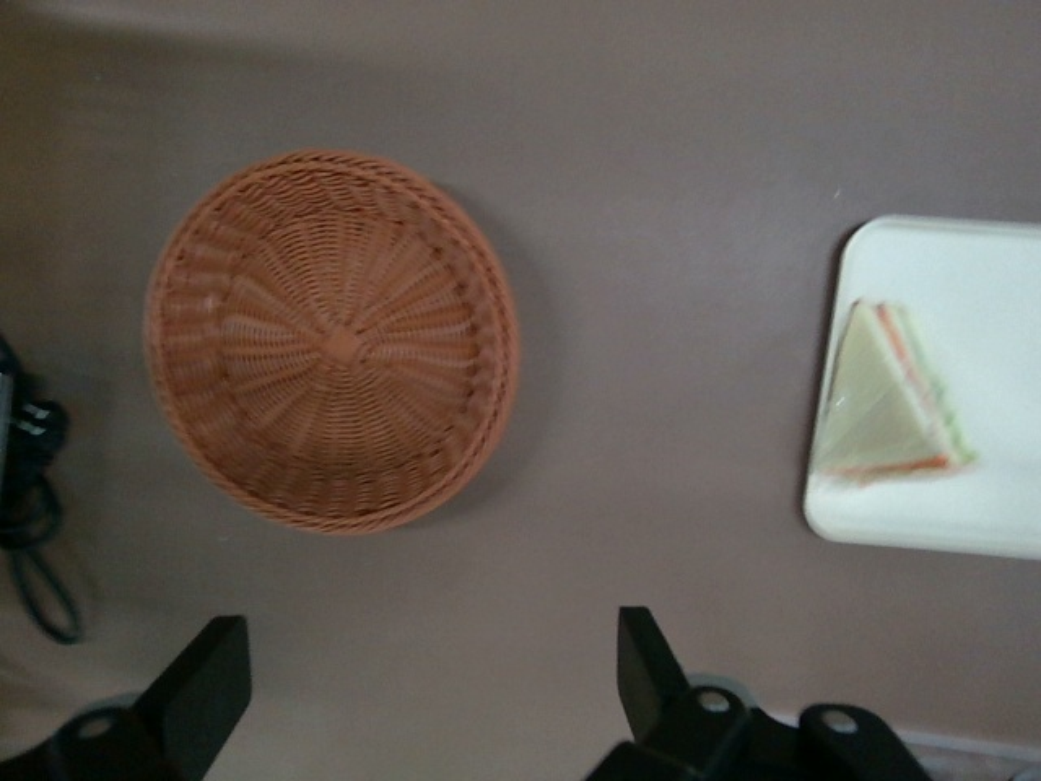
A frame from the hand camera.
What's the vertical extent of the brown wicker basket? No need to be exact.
2 in
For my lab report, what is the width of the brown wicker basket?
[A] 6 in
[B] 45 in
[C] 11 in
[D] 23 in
[C]
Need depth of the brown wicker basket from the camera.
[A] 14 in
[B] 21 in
[B]
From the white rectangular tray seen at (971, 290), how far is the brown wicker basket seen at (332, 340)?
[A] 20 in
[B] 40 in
[A]
